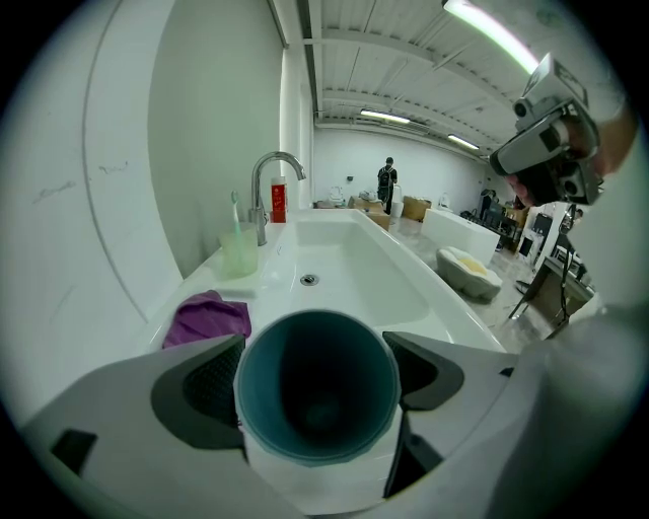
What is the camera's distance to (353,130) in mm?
3648

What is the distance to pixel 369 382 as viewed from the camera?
7.9cm

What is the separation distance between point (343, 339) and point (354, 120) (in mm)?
5195

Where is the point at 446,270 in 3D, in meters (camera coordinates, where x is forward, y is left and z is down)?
(1.457, -1.409, 0.117)

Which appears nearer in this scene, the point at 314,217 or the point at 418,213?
the point at 314,217

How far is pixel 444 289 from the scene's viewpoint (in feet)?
0.839

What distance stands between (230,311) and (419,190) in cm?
581.2

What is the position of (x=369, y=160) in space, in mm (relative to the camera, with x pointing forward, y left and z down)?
(4050, -1425, -3012)

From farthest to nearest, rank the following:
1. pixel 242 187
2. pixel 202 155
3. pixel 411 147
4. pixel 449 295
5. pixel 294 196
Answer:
1. pixel 411 147
2. pixel 294 196
3. pixel 242 187
4. pixel 202 155
5. pixel 449 295

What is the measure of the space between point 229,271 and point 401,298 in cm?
38.9

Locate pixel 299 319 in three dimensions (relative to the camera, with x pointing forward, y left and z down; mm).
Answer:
(85, 13, 35)

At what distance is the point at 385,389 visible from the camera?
61 millimetres

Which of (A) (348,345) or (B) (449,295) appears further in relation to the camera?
(B) (449,295)

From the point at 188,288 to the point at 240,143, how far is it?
0.734 meters

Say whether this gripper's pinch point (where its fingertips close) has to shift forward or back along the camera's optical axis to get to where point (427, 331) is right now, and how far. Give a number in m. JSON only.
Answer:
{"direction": "forward", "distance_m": 0.106}

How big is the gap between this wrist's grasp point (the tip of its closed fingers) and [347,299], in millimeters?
356

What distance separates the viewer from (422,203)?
393.5 cm

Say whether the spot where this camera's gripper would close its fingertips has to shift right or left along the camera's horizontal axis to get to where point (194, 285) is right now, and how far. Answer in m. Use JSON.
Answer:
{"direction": "left", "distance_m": 0.230}

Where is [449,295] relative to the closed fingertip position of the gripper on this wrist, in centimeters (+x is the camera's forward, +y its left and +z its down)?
(13.0, -23.6, 1.5)

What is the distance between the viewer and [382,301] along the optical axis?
398 millimetres

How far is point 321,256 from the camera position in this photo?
0.671 meters

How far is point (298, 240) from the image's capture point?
0.734 m

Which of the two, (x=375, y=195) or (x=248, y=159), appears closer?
(x=248, y=159)

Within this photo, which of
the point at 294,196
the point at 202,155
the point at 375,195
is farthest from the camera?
the point at 375,195

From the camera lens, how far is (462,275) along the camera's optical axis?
4.066ft

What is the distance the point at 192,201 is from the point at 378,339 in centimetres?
54.7

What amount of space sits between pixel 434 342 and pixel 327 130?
5257 millimetres
